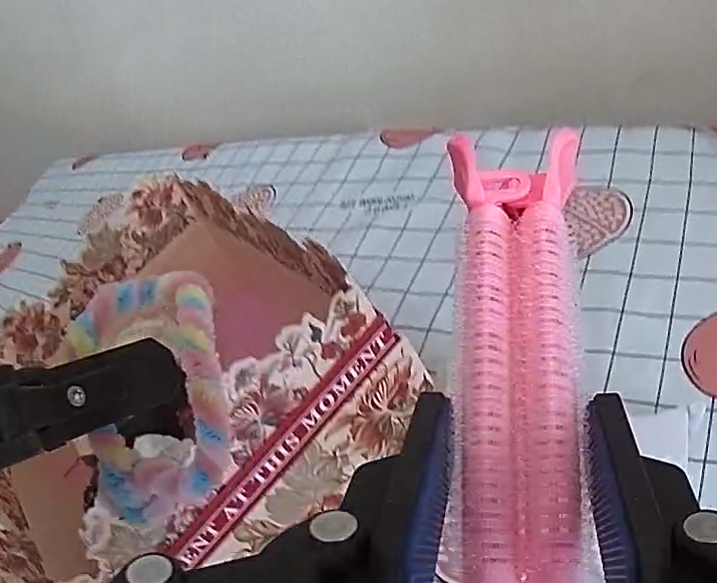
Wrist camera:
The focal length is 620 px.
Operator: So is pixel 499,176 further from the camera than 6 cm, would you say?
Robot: Yes
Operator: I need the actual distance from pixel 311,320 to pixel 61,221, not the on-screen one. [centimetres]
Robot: 64.5 cm
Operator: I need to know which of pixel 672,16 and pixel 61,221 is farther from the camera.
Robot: Pixel 61,221
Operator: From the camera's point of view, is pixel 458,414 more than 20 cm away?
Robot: No
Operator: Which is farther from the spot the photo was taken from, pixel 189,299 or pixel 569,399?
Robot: Pixel 189,299
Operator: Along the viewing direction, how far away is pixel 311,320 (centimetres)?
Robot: 25.8 cm
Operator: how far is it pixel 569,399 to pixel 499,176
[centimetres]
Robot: 5.5 cm
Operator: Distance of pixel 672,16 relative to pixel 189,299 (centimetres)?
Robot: 42.6 cm
